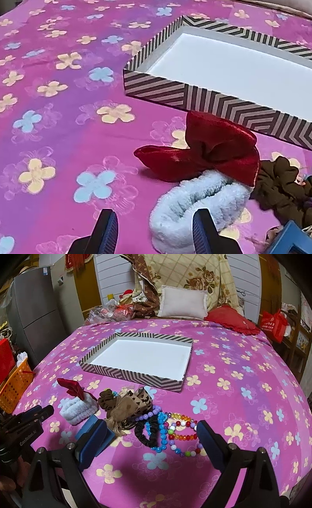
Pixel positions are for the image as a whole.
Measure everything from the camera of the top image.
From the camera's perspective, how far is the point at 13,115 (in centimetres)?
30.6

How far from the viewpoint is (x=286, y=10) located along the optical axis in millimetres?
829

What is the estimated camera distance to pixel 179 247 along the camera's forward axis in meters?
0.167

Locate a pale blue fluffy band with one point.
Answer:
(194, 208)

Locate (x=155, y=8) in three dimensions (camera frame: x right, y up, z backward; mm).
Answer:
(-2, 302, -615)

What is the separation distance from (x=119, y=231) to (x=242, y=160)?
0.111 metres

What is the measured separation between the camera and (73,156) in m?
0.255

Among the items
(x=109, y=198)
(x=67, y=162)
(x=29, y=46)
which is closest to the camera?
(x=109, y=198)

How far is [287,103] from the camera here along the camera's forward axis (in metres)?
0.325

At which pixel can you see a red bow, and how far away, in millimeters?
(198, 153), 181 millimeters

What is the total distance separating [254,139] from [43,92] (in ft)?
0.964

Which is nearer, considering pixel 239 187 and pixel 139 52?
pixel 239 187

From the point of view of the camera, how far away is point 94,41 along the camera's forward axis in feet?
1.509

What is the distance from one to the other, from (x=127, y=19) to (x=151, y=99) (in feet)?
1.056

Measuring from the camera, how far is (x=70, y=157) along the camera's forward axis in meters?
0.254

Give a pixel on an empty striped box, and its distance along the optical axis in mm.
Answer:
(241, 113), 274 mm

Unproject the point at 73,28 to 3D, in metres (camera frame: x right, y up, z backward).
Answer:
(-0.178, 0.217, -0.522)

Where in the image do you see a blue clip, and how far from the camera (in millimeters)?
(296, 253), 156 millimeters

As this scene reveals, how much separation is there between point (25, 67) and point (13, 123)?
15.1 cm

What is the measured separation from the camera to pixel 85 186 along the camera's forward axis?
22.9 cm

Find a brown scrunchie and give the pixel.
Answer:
(288, 191)

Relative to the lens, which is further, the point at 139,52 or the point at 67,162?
the point at 139,52
